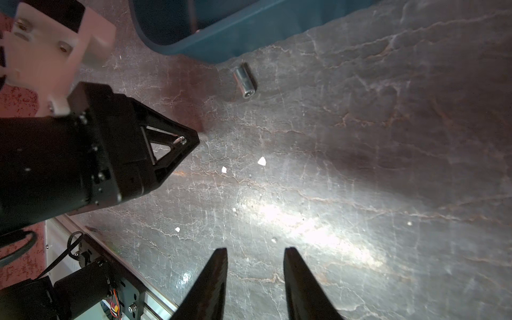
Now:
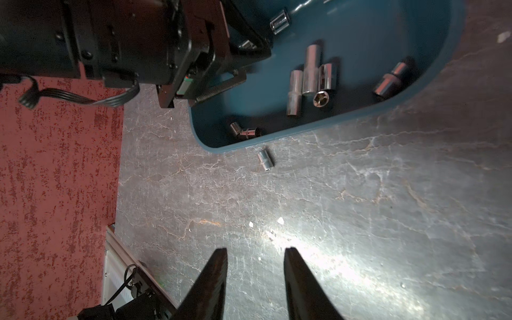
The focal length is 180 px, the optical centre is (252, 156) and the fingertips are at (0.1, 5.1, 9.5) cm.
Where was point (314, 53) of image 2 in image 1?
out of view
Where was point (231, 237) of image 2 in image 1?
[199, 188]
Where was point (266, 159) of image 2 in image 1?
[245, 79]
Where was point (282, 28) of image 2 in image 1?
out of view
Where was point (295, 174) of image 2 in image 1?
[283, 98]
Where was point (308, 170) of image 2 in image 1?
[301, 91]
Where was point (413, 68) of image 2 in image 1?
out of view
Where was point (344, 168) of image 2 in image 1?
[350, 84]
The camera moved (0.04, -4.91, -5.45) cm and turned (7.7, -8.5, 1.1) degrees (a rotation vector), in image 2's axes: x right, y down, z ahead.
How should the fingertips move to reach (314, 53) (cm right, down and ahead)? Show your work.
Match in image 1: out of view, so can't triangulate
Depth ≈ 19.3 cm
Right of the camera ≈ 6.6 cm
Down from the camera ≈ -10.3 cm
Offset = (right, down, depth) - fingertips = (6.6, -10.3, 19.3) - (0.1, 5.1, 9.5) = (6.5, -15.4, 9.8) cm
Would the fingertips close on that exact spot? no
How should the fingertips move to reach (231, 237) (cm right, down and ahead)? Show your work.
Match in image 1: (199, 188)
Lens distortion: small, but non-square pixels can throw off triangulation
Depth ≈ 28.1 cm
Right of the camera ≈ -3.3 cm
Down from the camera ≈ 11.8 cm
Offset = (right, down, depth) - fingertips = (-3.3, 11.8, 28.1) - (0.1, 5.1, 9.5) = (-3.4, 6.7, 18.6) cm
Would the fingertips close on that exact spot? no
